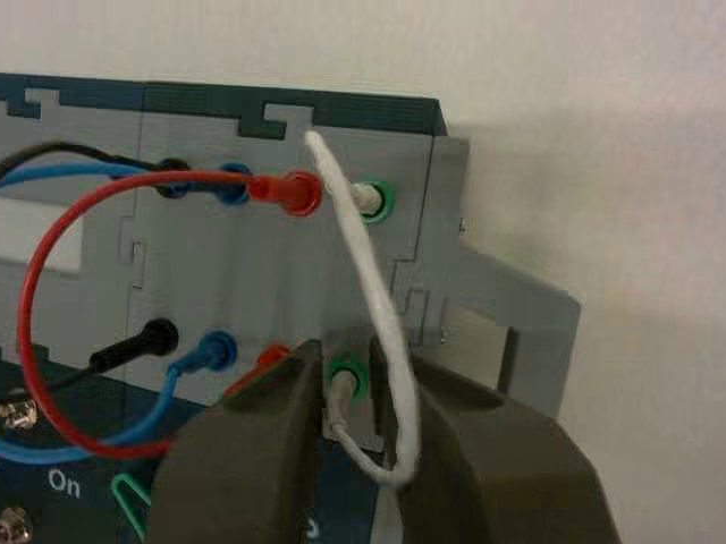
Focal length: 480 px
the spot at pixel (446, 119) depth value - 0.220 m.
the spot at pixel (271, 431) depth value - 0.079 m.
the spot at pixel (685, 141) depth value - 0.202 m.
